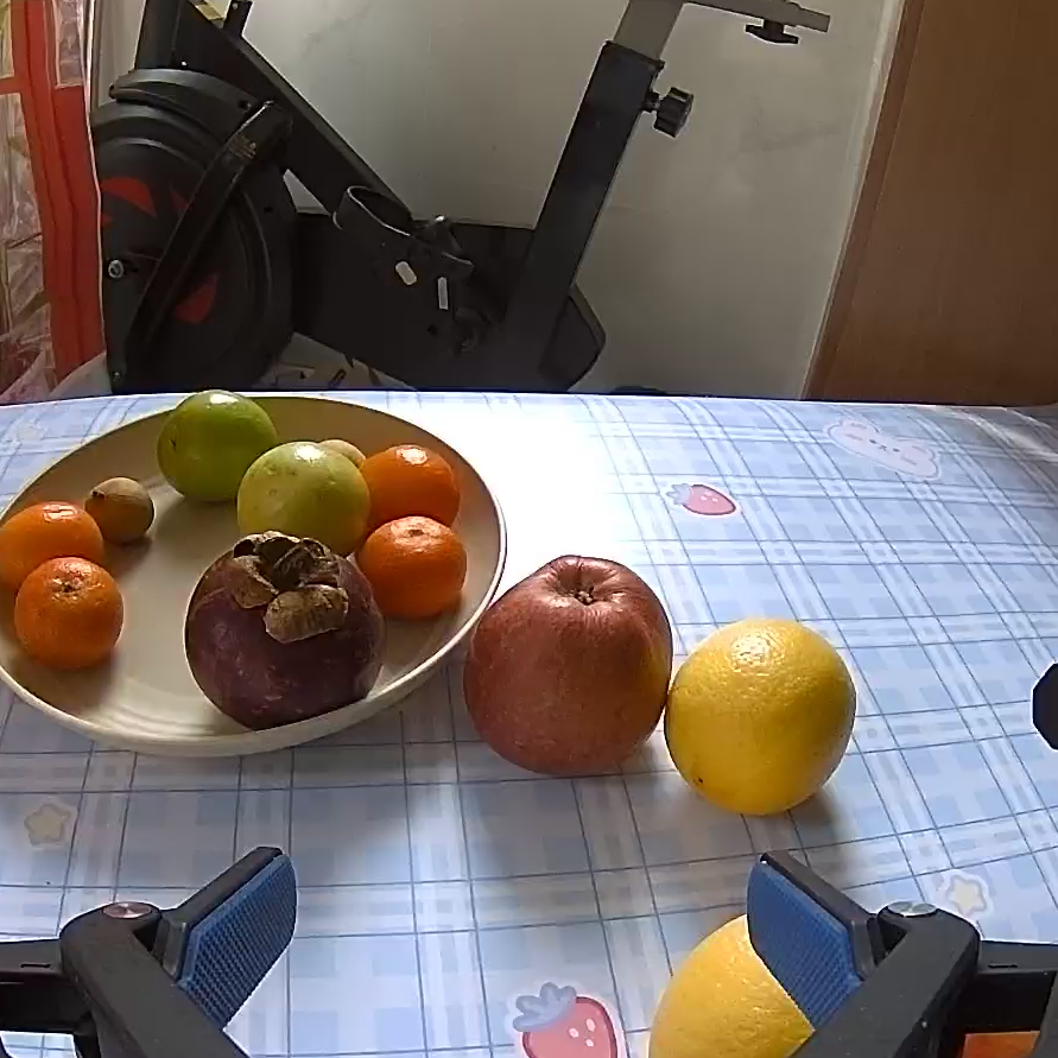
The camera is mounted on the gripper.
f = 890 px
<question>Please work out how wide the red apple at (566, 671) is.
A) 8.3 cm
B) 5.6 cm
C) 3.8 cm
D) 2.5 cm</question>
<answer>B</answer>
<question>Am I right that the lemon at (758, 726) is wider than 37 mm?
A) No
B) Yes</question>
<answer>B</answer>
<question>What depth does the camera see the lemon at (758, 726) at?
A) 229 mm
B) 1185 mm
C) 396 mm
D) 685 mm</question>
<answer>A</answer>
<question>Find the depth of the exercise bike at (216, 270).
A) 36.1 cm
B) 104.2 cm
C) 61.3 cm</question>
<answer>B</answer>
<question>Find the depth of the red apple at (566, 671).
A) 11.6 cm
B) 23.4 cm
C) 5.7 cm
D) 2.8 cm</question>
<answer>B</answer>
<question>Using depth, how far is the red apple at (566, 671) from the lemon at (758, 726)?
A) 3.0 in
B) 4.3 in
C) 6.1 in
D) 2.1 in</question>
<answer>D</answer>
